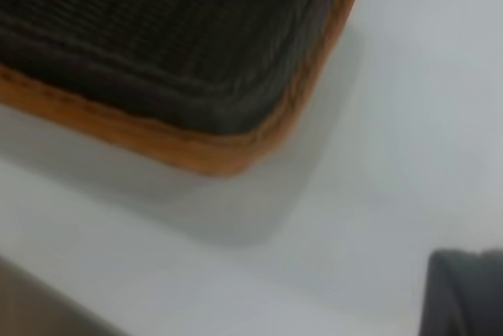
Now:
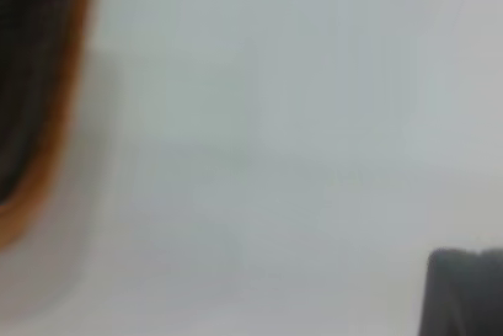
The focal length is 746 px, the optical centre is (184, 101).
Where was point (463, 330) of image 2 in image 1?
on the gripper
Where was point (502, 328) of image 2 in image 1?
on the gripper
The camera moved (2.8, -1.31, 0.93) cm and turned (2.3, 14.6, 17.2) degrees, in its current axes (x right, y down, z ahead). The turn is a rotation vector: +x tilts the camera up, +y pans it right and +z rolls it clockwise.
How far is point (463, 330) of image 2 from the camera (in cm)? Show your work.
Match in image 1: it moves with the camera, so can't triangulate
Estimated depth: about 10.2 cm
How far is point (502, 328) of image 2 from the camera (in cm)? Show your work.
Match in image 1: it moves with the camera, so can't triangulate
Estimated depth: about 9.6 cm
